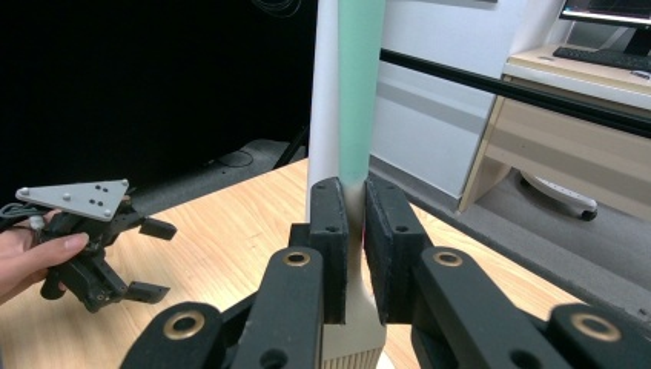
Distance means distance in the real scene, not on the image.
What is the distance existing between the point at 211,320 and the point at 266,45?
184.4 centimetres

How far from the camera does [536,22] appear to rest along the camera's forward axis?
1.308 metres

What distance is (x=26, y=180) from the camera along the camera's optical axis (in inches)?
50.03

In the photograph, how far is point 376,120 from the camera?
75.05 inches

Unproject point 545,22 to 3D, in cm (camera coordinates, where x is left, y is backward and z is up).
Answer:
(-91.5, -137.1, 67.0)

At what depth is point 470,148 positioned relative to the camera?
1.543 metres

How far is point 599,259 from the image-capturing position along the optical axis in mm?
1474

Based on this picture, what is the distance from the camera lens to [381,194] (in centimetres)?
9.4

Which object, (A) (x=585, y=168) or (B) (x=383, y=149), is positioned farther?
(B) (x=383, y=149)

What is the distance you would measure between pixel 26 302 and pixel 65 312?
56 millimetres

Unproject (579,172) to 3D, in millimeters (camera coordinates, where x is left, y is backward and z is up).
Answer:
(-977, -1270, 43)

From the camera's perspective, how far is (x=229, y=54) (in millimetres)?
1604

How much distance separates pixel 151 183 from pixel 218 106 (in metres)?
0.507

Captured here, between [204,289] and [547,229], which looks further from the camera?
[547,229]

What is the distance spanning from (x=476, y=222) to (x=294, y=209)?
1.321 meters

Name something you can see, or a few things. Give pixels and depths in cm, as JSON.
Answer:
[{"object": "pole", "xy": [323, 93], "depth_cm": 14.5}, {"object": "brush", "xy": [361, 93], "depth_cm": 9.0}]

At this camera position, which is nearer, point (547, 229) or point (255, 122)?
point (547, 229)

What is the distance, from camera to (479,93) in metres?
1.422
